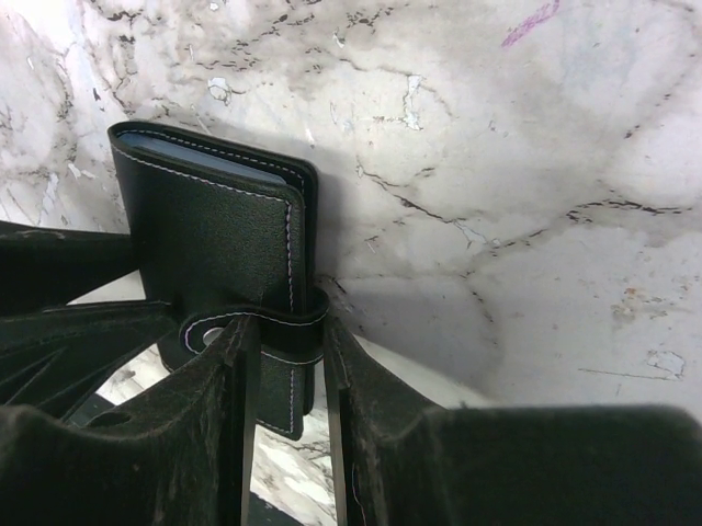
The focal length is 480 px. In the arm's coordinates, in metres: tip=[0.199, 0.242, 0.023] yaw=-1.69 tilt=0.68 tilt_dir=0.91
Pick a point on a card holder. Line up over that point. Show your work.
Card holder: pixel (218, 196)
Where the gripper would land: (290, 326)
Gap right in the image ≈ -0.021 m
Gap up in the image ≈ 0.041 m
Image right, in the arm's axes = (cos(yaw), sin(yaw)) = (cos(-1.69), sin(-1.69)) = (-0.119, -0.993)
Image up, in the arm's axes = (-sin(yaw), cos(yaw)) = (0.993, -0.119)
Move = gap right × image right + gap up × image up = -0.021 × (-0.119, -0.993) + 0.041 × (0.993, -0.119) = (0.043, 0.016) m
New position = tip + move = (0.199, 0.242) + (0.043, 0.016) = (0.242, 0.258) m
Length of the move = √(0.043² + 0.016²) = 0.046 m
Lined up already (within 0.02 m)? 0.046 ≥ 0.02, so no
